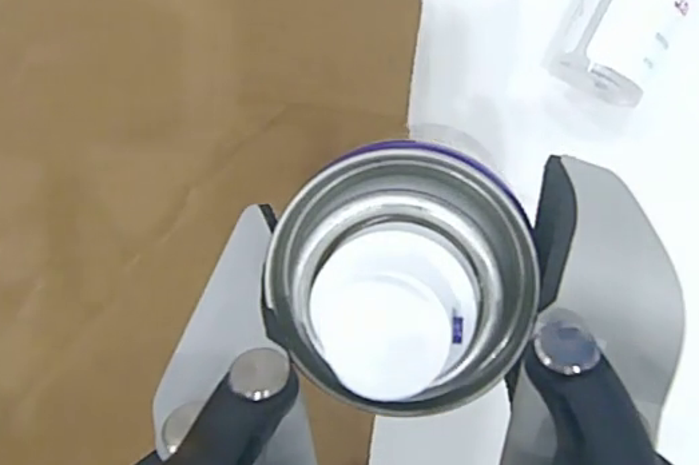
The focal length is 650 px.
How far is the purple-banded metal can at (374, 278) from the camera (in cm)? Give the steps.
Physical span ≈ 4.2 cm
Endpoints: (262, 278), (537, 278)
Apparent span = 537 − 262 = 275 px
Depth = focal length × physical span / apparent span = 650 × 4.2 / 275 = 9.9 cm
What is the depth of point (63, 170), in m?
0.161
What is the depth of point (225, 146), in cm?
18.7
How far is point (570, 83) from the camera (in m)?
0.284
